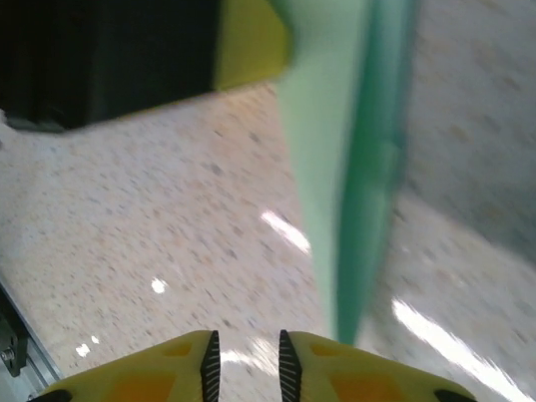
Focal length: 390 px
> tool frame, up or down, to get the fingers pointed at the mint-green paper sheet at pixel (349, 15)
up
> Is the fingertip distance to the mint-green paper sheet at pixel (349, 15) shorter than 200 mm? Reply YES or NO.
YES
